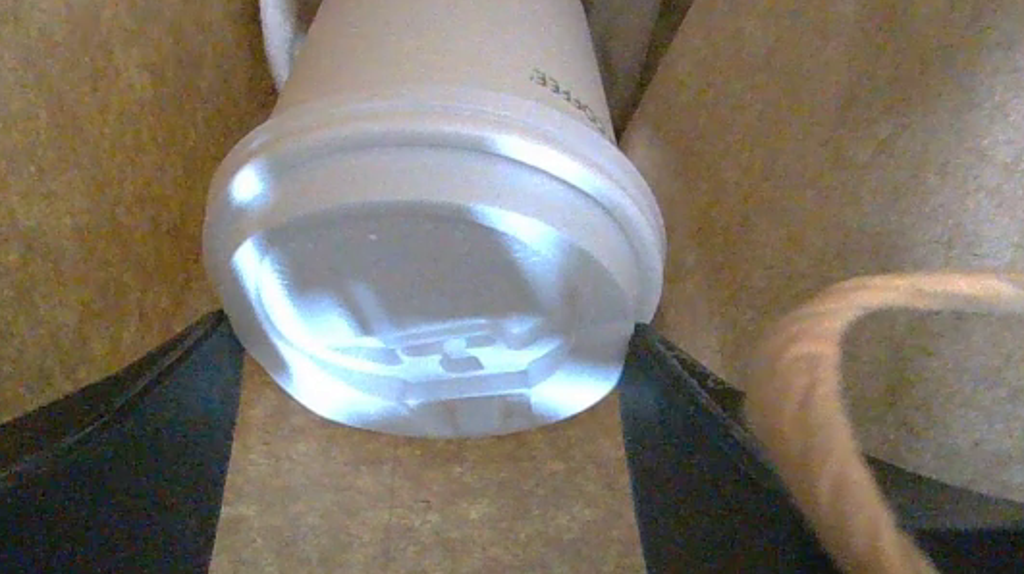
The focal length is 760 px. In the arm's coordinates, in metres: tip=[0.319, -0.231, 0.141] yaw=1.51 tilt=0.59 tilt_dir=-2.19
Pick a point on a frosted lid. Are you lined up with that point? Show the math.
Frosted lid: at (432, 301)
Spot straight below the gripper: (438, 336)
Gap right in the picture ≈ 0.009 m
Gap up in the picture ≈ 0.023 m
Picture right, in the arm's axes = (cos(yaw), sin(yaw)) = (cos(1.51), sin(1.51)) = (0.061, 0.998)
Picture up, in the arm's axes = (-sin(yaw), cos(yaw)) = (-0.998, 0.061)
Move = gap right × picture right + gap up × picture up = 0.009 × (0.061, 0.998) + 0.023 × (-0.998, 0.061) = (-0.022, 0.010) m
Target = tip + move = (0.319, -0.231) + (-0.022, 0.010) = (0.297, -0.221) m
Distance to move = √((-0.022)² + 0.010²) = 0.024 m
Lined up (within 0.02 m)? 0.024 ≥ 0.02, so no
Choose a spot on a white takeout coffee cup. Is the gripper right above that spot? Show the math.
White takeout coffee cup: at (442, 70)
Spot straight below the gripper: (438, 336)
Gap right in the picture ≈ 0.000 m
Gap up in the picture ≈ 0.054 m
Picture right, in the arm's axes = (cos(yaw), sin(yaw)) = (cos(1.51), sin(1.51)) = (0.061, 0.998)
Picture up, in the arm's axes = (-sin(yaw), cos(yaw)) = (-0.998, 0.061)
Move = gap right × picture right + gap up × picture up = 0.000 × (0.061, 0.998) + 0.054 × (-0.998, 0.061) = (-0.054, 0.003) m
Target = tip + move = (0.319, -0.231) + (-0.054, 0.003) = (0.265, -0.228) m
Distance to move = √((-0.054)² + 0.003²) = 0.054 m
Lined up (within 0.02 m)? 0.054 ≥ 0.02, so no
